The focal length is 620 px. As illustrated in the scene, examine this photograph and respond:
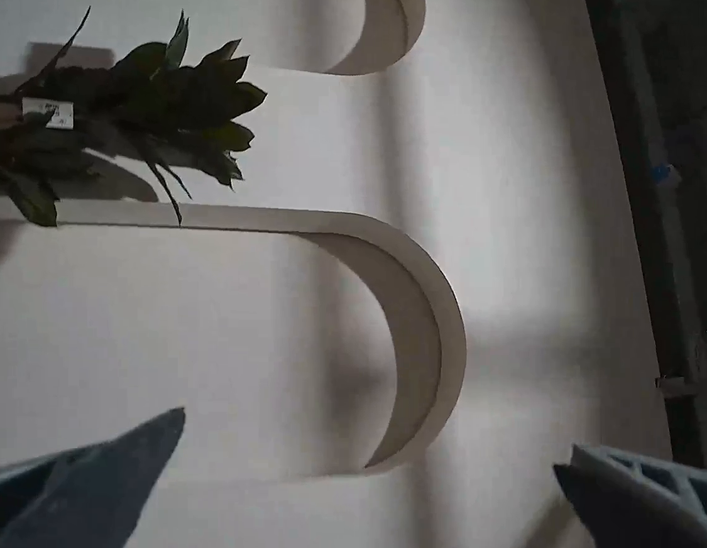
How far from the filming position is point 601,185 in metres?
2.414

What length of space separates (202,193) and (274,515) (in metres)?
0.956

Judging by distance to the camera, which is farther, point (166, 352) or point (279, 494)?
point (166, 352)

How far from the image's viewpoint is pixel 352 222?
80.95 inches

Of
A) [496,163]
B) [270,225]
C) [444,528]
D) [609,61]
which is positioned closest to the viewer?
[444,528]

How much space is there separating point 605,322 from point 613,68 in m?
1.175

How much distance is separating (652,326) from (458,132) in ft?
3.529

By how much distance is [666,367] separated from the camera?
7.517 feet

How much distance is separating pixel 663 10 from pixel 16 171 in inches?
184.09

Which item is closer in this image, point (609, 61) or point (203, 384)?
point (203, 384)

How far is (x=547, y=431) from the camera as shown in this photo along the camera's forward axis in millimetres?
2041

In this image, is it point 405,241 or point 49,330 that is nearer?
point 49,330

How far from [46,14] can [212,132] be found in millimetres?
987

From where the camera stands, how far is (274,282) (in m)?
2.069

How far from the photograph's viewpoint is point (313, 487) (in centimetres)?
174.0

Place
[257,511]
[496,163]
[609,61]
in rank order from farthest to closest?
1. [609,61]
2. [496,163]
3. [257,511]

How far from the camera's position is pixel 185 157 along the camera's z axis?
1.807 meters

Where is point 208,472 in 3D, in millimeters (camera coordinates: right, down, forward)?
(-443, 603, 1841)

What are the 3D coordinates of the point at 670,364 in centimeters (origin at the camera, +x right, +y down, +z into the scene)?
(123.2, 35.4, 228.2)

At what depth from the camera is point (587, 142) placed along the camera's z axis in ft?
8.041

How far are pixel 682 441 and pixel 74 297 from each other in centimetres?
222.0

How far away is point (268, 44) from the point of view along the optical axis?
230.3 cm

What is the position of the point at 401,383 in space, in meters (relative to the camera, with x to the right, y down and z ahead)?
(0.168, 0.383, 2.124)
